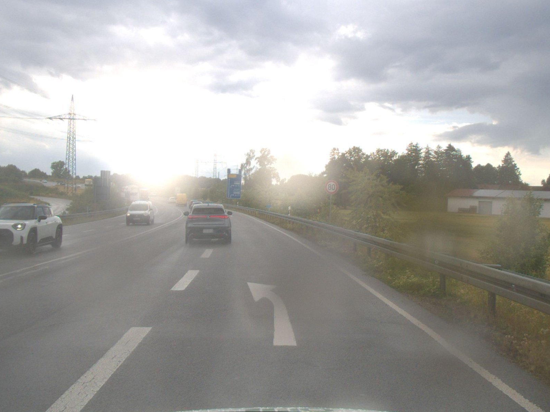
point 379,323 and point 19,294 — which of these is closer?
point 379,323

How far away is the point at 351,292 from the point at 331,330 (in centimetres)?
275

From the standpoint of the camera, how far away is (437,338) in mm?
6390

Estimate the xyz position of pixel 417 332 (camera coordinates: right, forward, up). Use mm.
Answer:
(1678, 6601, -1419)

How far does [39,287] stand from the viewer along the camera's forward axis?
33.9 ft

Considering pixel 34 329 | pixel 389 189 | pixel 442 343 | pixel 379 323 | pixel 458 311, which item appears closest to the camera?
pixel 442 343

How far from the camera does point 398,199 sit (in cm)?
4514

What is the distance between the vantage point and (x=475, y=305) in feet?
25.6

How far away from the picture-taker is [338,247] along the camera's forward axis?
1895 cm

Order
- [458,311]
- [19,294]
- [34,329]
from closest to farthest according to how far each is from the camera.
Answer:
[34,329] < [458,311] < [19,294]

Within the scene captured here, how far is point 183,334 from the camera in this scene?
21.3ft

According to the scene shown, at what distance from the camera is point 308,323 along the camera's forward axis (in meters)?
7.14

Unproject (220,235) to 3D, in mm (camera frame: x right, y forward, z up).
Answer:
(-1962, 20030, -1028)

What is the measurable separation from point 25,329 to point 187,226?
13.2m

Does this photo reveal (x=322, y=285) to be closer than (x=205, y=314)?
No

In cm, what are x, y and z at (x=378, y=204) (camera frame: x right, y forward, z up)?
(801, 4303, 11)

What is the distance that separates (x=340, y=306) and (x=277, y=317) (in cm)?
139

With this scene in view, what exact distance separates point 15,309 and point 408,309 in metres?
5.69

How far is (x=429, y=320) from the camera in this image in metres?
7.32

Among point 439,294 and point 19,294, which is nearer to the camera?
point 19,294

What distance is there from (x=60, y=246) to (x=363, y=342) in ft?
53.1

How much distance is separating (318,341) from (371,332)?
0.83 metres

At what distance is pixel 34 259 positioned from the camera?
15251 millimetres
